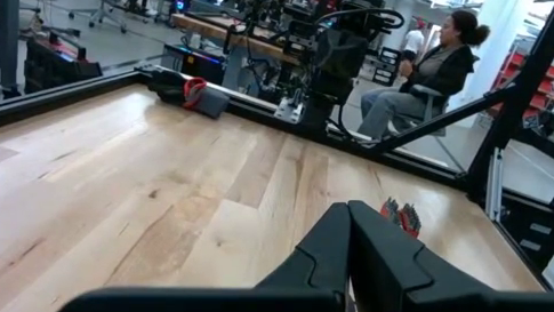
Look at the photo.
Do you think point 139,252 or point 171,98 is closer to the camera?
Should be point 139,252.
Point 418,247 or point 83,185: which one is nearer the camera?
Point 418,247, it seems.
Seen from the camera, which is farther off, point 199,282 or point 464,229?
Point 464,229 is farther.
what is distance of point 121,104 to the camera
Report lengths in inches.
That's 25.2 inches.
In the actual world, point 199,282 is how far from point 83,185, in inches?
About 6.9 inches apart.
